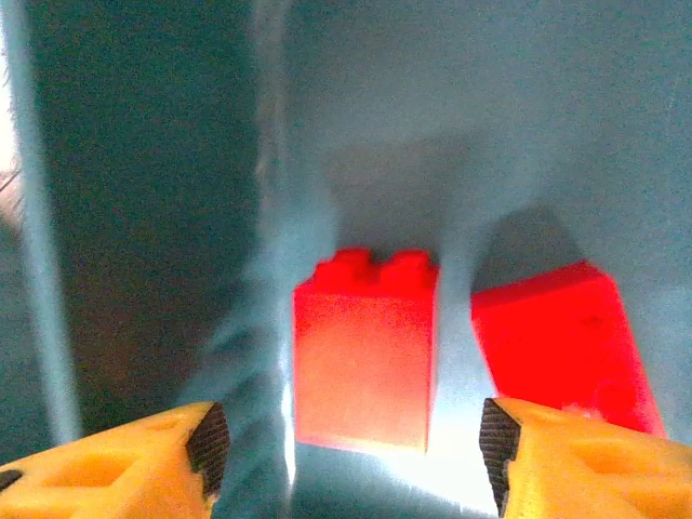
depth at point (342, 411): 9.9 cm
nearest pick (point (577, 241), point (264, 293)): Point (577, 241)
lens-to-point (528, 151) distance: 10.6 cm
